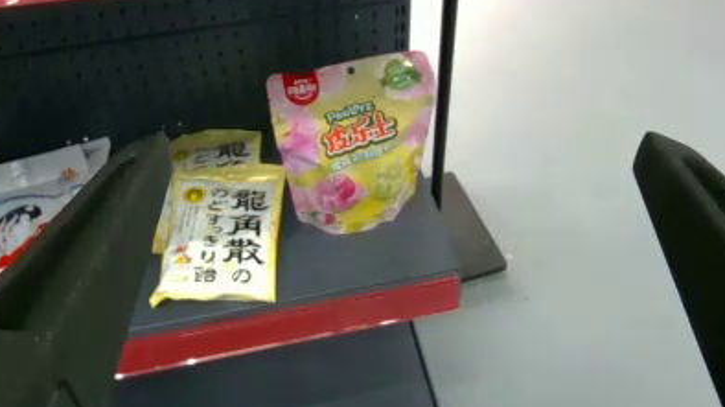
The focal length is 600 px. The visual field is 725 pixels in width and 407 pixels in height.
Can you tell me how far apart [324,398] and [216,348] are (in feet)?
1.35

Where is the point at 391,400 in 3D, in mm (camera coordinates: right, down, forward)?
(47, 322, 1009)

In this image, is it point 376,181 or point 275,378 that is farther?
point 275,378

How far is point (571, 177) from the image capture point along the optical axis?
147.6 centimetres

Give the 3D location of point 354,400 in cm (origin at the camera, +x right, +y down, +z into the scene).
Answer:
(-1.3, 32.2, 100.8)

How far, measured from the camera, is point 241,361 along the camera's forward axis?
104.6cm

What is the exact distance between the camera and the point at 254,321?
639mm

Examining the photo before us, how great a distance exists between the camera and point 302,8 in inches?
29.16

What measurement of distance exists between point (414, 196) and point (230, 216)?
0.732ft

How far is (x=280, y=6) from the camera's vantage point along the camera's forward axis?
73.2 centimetres

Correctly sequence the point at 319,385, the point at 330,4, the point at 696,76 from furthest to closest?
the point at 696,76, the point at 319,385, the point at 330,4

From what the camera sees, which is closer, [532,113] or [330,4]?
[330,4]

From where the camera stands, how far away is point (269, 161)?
0.79 meters

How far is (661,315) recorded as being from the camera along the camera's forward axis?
48.47 inches

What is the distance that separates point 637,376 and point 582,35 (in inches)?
42.88

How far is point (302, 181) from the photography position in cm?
65.9

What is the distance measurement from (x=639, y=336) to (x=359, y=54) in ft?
2.67

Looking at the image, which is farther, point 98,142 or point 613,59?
point 613,59

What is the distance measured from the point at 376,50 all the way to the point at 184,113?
0.27m

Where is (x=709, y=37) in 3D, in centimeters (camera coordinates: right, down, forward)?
(106.4, -50.9, 184.7)

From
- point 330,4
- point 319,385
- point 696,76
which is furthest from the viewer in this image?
point 696,76

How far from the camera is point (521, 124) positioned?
159.0 cm

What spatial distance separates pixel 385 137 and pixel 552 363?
724 millimetres
